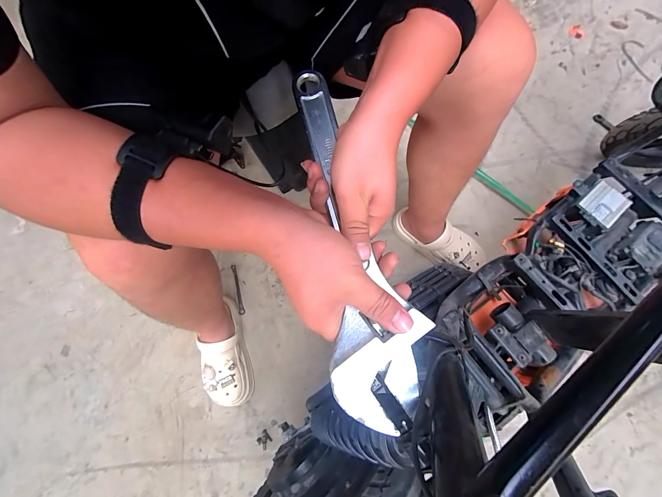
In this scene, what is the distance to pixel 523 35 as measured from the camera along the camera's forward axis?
1.029 feet

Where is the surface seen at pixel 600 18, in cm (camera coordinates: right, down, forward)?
(85.9, -73.3, 89.5)

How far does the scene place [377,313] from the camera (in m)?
0.219

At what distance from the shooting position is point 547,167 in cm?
83.4

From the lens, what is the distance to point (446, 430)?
18.4 centimetres

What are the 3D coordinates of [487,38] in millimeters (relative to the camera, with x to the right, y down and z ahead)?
(173, -232, 310)

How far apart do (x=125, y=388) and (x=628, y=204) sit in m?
1.194

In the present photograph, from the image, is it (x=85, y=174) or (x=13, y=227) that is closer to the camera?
(x=85, y=174)

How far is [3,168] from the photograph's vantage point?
0.615 ft

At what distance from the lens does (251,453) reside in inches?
27.06

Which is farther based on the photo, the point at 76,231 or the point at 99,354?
the point at 99,354

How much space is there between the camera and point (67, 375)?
724mm

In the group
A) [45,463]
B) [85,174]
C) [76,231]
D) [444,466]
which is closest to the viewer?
[444,466]

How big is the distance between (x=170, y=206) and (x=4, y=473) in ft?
3.307

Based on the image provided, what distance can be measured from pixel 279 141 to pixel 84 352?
2.459 feet

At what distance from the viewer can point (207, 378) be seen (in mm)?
662

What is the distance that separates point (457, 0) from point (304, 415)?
0.802 meters

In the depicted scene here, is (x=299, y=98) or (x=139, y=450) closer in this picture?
(x=299, y=98)

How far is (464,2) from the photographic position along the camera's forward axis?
0.242m

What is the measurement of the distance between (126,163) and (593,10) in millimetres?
1415

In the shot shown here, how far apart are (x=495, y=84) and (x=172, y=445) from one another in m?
0.961

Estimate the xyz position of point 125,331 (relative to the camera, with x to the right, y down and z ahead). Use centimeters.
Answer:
(-55.5, 22.3, 75.6)

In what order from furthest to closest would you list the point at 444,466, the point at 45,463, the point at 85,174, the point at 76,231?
the point at 45,463, the point at 76,231, the point at 85,174, the point at 444,466
